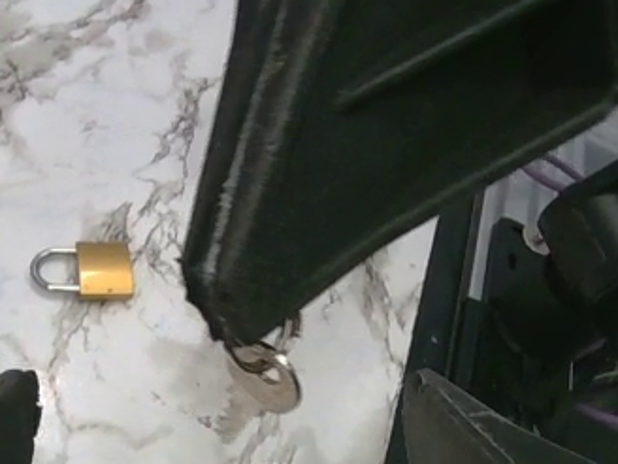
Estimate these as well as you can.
I need to center on the small brass padlock @ (104,261). Shift left or right?
Answer:
left
Given the gripper's current pointing direction, how far ahead of the fingertips is the small brass padlock @ (104,261), in mm? A rough figure will do. Leave out the unit.
Answer:
213
